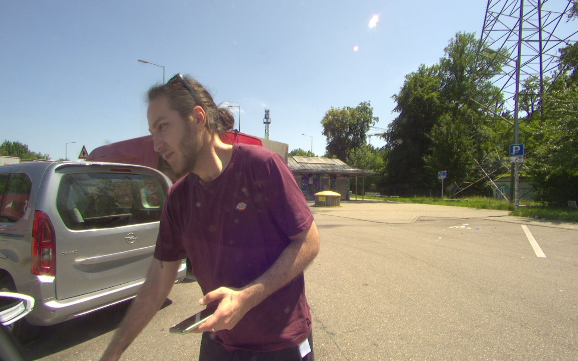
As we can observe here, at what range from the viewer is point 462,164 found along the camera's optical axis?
31168 mm

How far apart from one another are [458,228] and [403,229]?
2119 millimetres

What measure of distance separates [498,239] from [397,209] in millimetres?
11231

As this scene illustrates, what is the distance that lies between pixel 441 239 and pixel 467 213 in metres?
10.1

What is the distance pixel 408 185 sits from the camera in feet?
174

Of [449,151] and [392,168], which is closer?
[449,151]

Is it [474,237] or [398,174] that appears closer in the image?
[474,237]

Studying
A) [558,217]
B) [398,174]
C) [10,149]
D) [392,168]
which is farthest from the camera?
[10,149]

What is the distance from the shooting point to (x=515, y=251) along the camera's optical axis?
279 inches

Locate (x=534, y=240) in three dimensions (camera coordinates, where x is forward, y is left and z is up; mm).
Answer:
(8547, -7077, -1521)

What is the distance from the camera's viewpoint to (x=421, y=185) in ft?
159

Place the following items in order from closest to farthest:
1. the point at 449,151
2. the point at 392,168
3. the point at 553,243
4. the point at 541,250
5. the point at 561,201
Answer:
1. the point at 541,250
2. the point at 553,243
3. the point at 561,201
4. the point at 449,151
5. the point at 392,168

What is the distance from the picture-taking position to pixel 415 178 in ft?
161

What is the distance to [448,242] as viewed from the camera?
828 centimetres

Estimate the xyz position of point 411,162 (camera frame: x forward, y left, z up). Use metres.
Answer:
(51.41, -21.15, 3.96)

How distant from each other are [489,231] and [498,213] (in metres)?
8.80

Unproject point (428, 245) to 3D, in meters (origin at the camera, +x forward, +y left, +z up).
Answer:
(7.91, -3.74, -1.52)

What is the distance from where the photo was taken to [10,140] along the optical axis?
66568 millimetres

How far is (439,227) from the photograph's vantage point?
11.5m

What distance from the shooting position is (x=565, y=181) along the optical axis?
2475cm

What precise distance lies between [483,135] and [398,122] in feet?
43.4

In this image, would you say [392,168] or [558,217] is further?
[392,168]

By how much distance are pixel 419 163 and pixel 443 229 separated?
4407 cm
